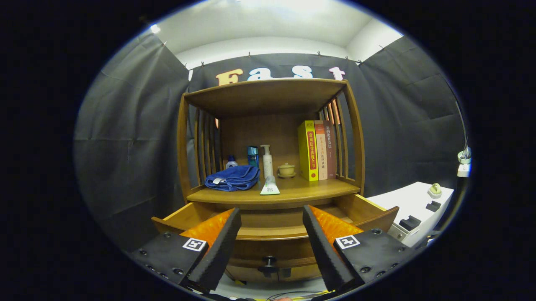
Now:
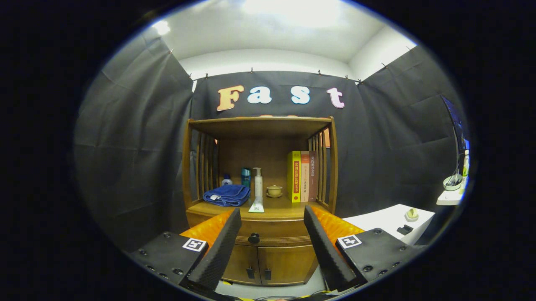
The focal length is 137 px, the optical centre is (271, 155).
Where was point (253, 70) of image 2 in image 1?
[251, 54]
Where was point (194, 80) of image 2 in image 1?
[190, 70]
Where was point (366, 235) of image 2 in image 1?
on the gripper
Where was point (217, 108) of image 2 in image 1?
hidden
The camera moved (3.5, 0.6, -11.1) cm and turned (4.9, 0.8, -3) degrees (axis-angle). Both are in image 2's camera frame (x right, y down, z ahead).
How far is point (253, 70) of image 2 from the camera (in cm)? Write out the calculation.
Same point in image 1: (251, 54)
Lens distortion: too large to triangulate
Depth ~ 142.2 cm
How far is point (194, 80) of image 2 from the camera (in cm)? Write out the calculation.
Same point in image 1: (190, 70)
Lens distortion: too large to triangulate
Depth ~ 137.5 cm
